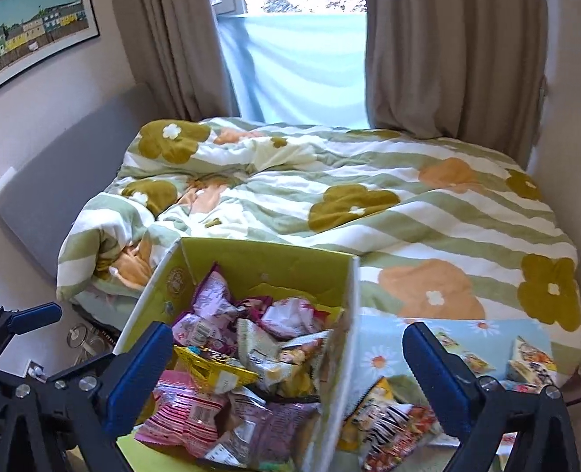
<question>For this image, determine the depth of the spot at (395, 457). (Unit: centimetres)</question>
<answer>19.2 centimetres</answer>
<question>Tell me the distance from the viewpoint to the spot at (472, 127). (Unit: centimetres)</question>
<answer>104.6 centimetres</answer>
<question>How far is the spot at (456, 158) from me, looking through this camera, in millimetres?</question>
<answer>887 millimetres</answer>
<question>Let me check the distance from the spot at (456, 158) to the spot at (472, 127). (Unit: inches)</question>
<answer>14.9 inches</answer>
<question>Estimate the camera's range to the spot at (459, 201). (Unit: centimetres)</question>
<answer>73.3 centimetres</answer>
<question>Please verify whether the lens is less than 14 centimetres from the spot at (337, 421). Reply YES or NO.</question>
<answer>NO</answer>
